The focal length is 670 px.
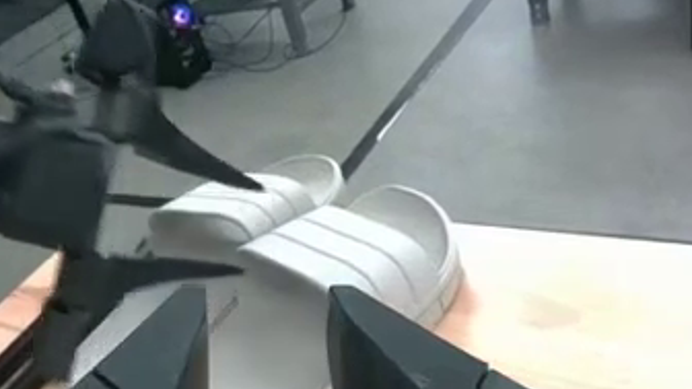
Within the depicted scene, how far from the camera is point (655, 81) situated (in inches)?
97.98

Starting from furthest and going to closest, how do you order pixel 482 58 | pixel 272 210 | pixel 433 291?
1. pixel 482 58
2. pixel 272 210
3. pixel 433 291

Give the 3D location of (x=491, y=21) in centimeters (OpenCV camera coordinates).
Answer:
(64.8, -79.8, 326.1)

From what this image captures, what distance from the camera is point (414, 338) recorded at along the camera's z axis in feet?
0.284

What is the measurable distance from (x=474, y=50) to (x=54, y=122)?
9.560ft

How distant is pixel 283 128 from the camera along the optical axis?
115.25 inches

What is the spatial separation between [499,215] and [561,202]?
171mm

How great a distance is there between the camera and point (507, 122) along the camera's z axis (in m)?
2.513

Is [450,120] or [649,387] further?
[450,120]

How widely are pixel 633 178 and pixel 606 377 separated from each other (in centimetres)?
188.0

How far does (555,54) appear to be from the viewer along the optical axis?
2836 millimetres

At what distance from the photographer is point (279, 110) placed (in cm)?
308.6

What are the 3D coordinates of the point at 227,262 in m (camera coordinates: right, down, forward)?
(-0.073, 0.042, 0.407)

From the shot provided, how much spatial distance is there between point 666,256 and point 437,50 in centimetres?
283.4

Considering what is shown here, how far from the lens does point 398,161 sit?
2488 millimetres

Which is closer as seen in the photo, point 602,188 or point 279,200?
point 279,200

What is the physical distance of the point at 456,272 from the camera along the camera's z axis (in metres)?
0.414

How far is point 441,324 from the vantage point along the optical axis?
0.403 meters

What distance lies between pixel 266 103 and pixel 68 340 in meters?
2.937

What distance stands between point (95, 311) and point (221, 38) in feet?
12.164

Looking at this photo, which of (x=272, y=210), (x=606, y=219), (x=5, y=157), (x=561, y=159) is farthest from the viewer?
(x=561, y=159)

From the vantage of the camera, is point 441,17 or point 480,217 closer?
point 480,217

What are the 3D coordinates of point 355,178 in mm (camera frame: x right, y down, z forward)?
(22, -60, 2460)
